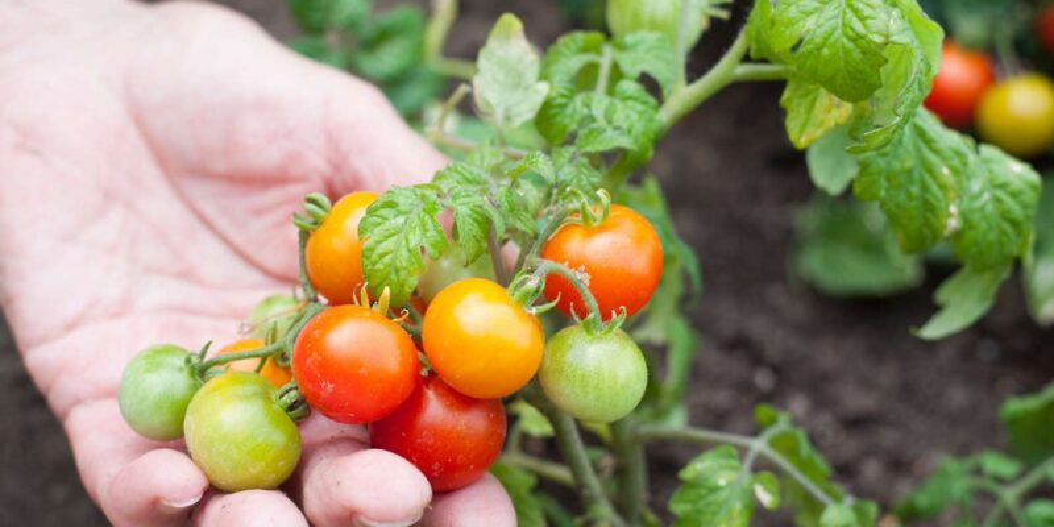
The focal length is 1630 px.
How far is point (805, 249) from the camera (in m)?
0.581
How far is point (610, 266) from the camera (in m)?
0.324
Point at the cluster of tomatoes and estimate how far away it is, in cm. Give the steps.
Position in the image: (403, 359)
Edges: (127, 418), (648, 299)
Apparent size = √((648 − 127)² + (418 − 299)²) = 534 px
True size ≈ 10.7 cm
Distance = focal length × true size ÷ apparent size = 1630 × 10.7 ÷ 534 = 32.7 cm
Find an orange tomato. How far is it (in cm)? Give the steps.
Position in the image: (481, 339)
Edges: (435, 298), (530, 380)
Apparent size = √((530 − 435)² + (380 − 298)²) = 125 px
True size ≈ 2.4 cm
Distance = focal length × true size ÷ apparent size = 1630 × 2.4 ÷ 125 = 31.3 cm
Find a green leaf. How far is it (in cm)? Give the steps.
Position in the image: (916, 181)
Edges: (903, 248), (930, 113)
Apparent size = √((930 − 903)² + (248 − 113)²) = 138 px
True size ≈ 3.0 cm
Distance = focal length × true size ÷ apparent size = 1630 × 3.0 ÷ 138 = 35.4 cm
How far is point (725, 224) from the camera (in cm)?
60.0
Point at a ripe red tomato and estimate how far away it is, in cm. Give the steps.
Position in the image: (444, 434)
Edges: (370, 424), (502, 443)
Apparent size = √((502 − 370)² + (443 − 424)²) = 133 px
True size ≈ 2.7 cm
Distance = focal length × true size ÷ apparent size = 1630 × 2.7 ÷ 133 = 33.1 cm
